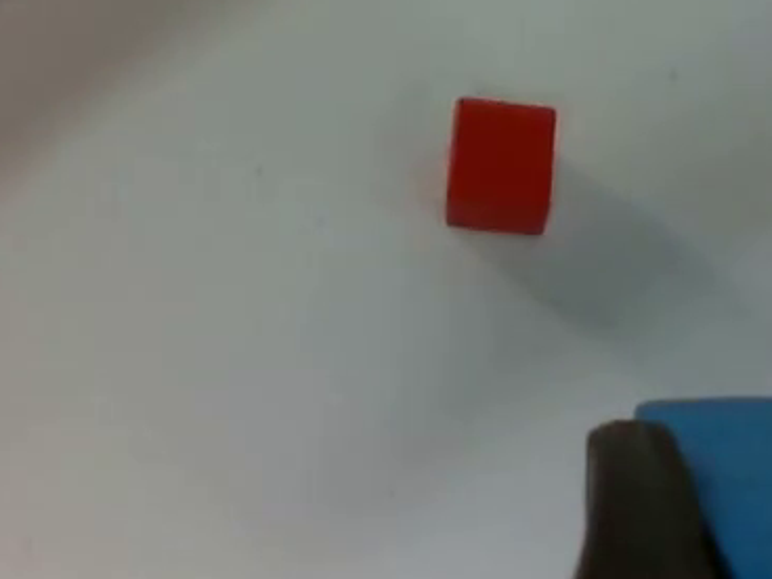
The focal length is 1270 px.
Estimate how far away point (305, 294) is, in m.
0.361
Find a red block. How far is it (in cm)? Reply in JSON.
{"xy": [504, 166], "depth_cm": 34.5}
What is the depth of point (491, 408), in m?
0.353
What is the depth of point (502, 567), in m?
0.339
